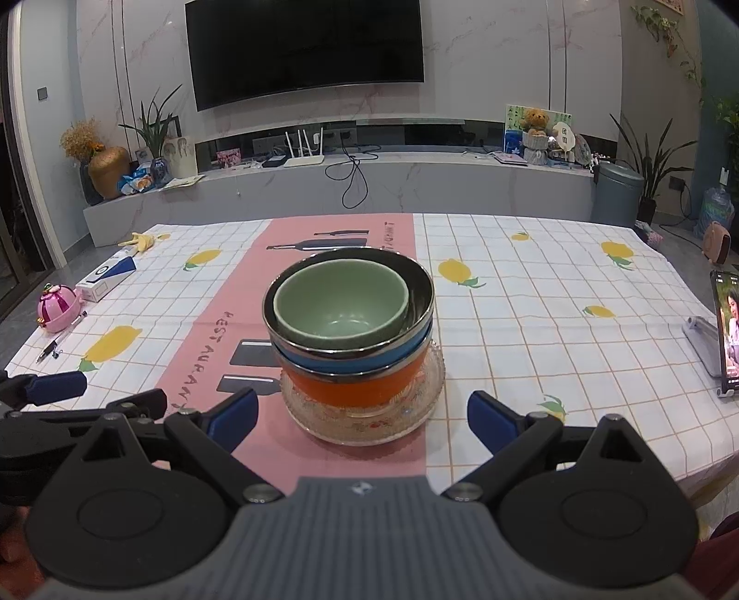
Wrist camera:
camera range to the spot at (x=217, y=454) (mm): 68
dist the spot at (x=447, y=346) to the spot at (x=432, y=117) (mm): 1577
which farther the spot at (x=509, y=385) vs the spot at (x=235, y=424): spot at (x=509, y=385)
3D distance between the spot at (x=217, y=454) and the spot at (x=431, y=43) (mm): 1838
farther one between the spot at (x=447, y=346) and the spot at (x=432, y=117): spot at (x=432, y=117)
